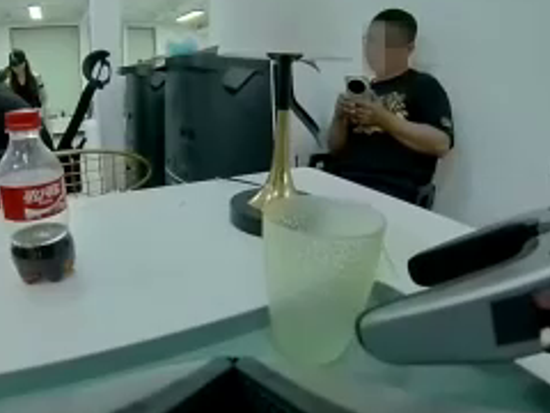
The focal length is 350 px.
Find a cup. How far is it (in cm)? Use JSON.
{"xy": [324, 244], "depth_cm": 17.9}
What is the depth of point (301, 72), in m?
1.45
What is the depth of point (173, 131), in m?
1.57
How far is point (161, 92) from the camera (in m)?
2.02
